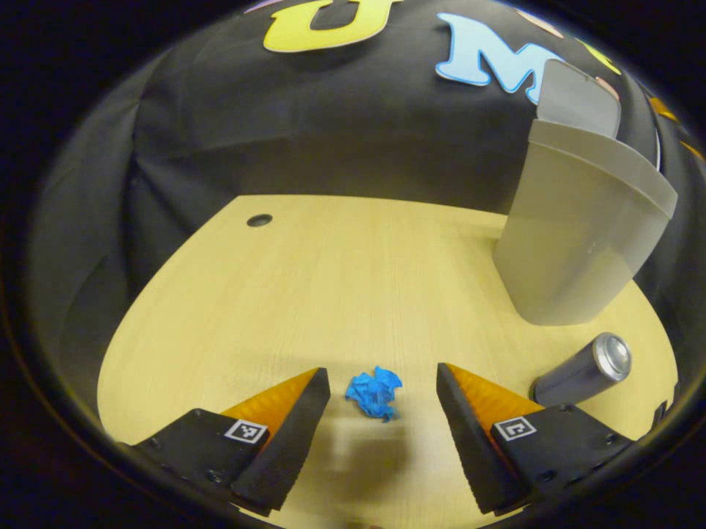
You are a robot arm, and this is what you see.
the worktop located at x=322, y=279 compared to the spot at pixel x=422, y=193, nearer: the worktop located at x=322, y=279
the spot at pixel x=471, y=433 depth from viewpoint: 6.1 centimeters
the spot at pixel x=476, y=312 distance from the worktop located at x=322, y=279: 22.5 centimeters
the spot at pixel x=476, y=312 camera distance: 28.4 centimeters
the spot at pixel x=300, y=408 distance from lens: 9.3 centimeters
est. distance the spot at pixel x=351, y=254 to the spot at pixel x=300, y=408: 31.1 centimeters
